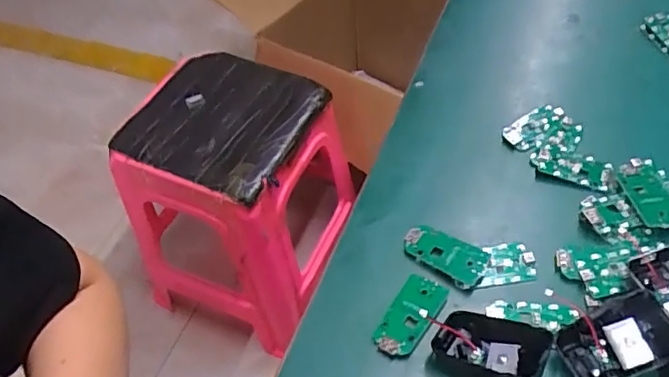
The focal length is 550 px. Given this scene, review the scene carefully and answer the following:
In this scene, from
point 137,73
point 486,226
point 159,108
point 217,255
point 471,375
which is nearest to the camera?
point 471,375

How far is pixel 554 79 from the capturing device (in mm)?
572

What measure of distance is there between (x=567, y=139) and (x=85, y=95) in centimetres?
136.7

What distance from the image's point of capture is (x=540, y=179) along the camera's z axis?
46.6 cm

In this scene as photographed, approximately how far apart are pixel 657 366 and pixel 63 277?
1.180ft

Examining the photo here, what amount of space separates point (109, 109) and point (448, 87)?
1.174m

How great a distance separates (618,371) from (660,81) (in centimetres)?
33.0

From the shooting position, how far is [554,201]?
0.447m

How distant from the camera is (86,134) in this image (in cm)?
146.6

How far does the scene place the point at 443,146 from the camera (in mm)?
484

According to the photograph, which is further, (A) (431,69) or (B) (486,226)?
(A) (431,69)

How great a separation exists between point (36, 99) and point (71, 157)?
18.9 cm

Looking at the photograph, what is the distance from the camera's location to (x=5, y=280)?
274 mm

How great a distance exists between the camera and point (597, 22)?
607 mm

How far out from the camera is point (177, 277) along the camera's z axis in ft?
3.525

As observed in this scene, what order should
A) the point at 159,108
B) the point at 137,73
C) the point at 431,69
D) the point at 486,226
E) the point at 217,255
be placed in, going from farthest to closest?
1. the point at 137,73
2. the point at 217,255
3. the point at 159,108
4. the point at 431,69
5. the point at 486,226

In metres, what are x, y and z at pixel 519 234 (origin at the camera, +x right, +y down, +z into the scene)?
(0.146, 0.036, 0.430)

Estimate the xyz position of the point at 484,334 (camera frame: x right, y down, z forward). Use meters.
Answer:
(0.100, 0.097, 0.365)

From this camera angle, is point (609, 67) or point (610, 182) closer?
point (610, 182)

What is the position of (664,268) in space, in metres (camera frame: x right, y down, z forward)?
(0.231, 0.056, 0.383)

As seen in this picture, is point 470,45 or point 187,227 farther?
point 187,227

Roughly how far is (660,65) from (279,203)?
54.5 cm

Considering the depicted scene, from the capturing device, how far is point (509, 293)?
39.6 centimetres
